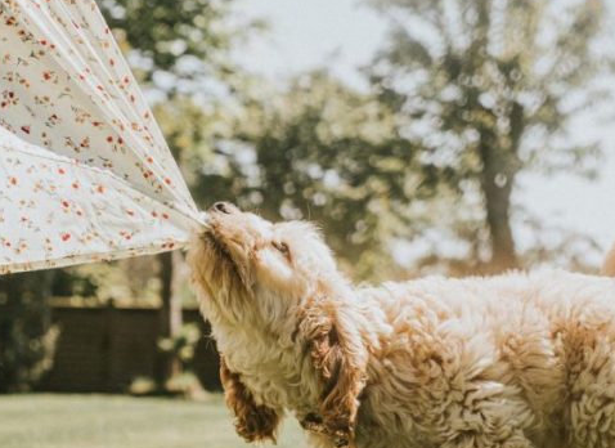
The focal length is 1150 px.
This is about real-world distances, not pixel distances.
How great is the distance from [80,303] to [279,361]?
2420 centimetres

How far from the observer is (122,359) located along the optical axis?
79.9ft

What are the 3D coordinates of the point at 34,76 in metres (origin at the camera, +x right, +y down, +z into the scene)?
(-0.65, -0.35, 2.68)

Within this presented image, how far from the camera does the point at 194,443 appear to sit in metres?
8.17

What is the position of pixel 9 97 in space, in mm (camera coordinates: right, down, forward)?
(-694, -295, 2630)

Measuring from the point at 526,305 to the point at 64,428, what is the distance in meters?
6.95

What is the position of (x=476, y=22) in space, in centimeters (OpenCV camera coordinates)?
(554, -663, 3795)

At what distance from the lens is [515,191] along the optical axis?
125ft

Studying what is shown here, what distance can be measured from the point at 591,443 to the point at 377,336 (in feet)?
2.41

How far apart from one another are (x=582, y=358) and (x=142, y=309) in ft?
70.7

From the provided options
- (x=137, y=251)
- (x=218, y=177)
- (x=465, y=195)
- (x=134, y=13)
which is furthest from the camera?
(x=465, y=195)

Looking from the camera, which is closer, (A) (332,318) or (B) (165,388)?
(A) (332,318)

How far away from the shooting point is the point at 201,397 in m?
21.8

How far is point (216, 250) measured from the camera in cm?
342

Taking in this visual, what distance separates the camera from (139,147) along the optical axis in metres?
2.85

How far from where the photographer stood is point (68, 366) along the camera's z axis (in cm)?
2404

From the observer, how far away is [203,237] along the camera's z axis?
341cm

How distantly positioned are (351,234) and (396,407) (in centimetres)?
3390

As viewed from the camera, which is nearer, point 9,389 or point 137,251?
point 137,251

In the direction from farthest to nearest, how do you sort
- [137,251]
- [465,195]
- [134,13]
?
[465,195]
[134,13]
[137,251]

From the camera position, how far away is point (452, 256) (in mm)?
42463

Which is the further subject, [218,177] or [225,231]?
[218,177]

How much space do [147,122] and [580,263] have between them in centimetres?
3614
